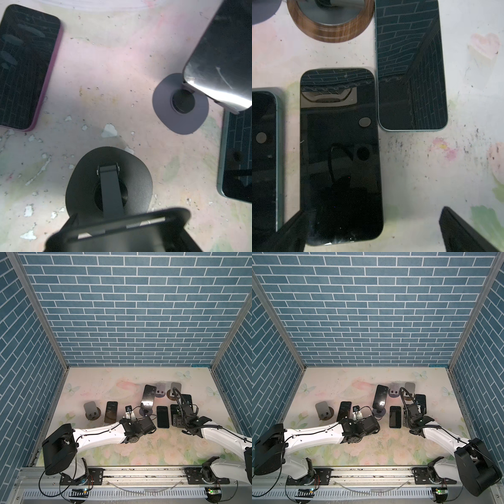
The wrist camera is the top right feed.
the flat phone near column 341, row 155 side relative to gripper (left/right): Left
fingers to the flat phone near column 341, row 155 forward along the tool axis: 4.8 cm
